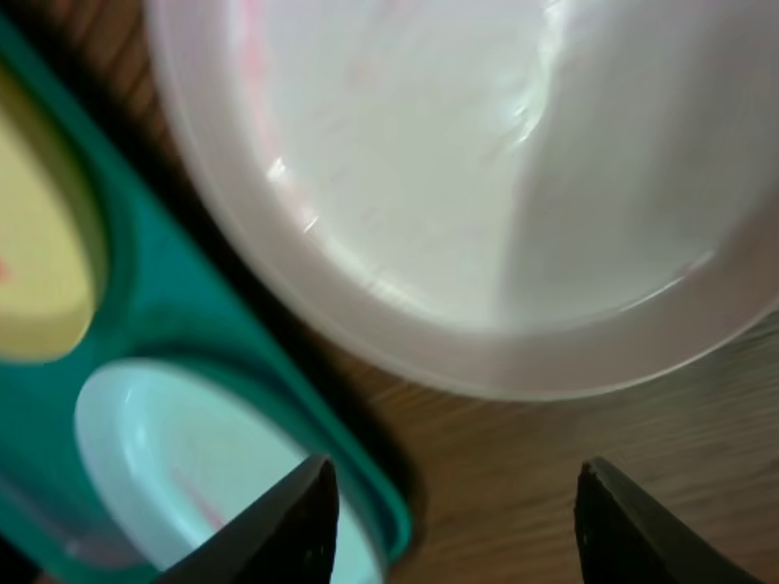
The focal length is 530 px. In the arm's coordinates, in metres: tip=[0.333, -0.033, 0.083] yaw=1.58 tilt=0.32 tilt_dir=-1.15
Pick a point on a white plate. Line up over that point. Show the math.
White plate: at (533, 185)
Spot straight below the gripper: (536, 260)
Gap right in the picture ≈ -0.004 m
Gap up in the picture ≈ 0.024 m
Picture right, in the arm's axes = (cos(yaw), sin(yaw)) = (cos(1.58), sin(1.58)) = (-0.009, 1.000)
Picture up, in the arm's axes = (-sin(yaw), cos(yaw)) = (-1.000, -0.009)
Move = gap right × picture right + gap up × picture up = -0.004 × (-0.009, 1.000) + 0.024 × (-1.000, -0.009) = (-0.024, -0.004) m
Goal = tip + move = (0.333, -0.033) + (-0.024, -0.004) = (0.309, -0.037) m
Distance to move = √((-0.024)² + (-0.004)²) = 0.024 m
Lined up before the move (within 0.02 m)? 0.024 ≥ 0.02, so no
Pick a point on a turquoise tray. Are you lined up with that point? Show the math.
Turquoise tray: at (172, 317)
Spot straight below the gripper: (536, 260)
Gap right in the picture ≈ -0.161 m
Gap up in the picture ≈ -0.055 m
Picture right, in the arm's axes = (cos(yaw), sin(yaw)) = (cos(1.58), sin(1.58)) = (-0.009, 1.000)
Picture up, in the arm's axes = (-sin(yaw), cos(yaw)) = (-1.000, -0.009)
Move = gap right × picture right + gap up × picture up = -0.161 × (-0.009, 1.000) + (-0.055) × (-1.000, -0.009) = (0.056, -0.161) m
Goal = tip + move = (0.333, -0.033) + (0.056, -0.161) = (0.389, -0.194) m
Distance to move = √(0.056² + (-0.161)²) = 0.170 m
Lined up (within 0.02 m)? 0.170 ≥ 0.02, so no
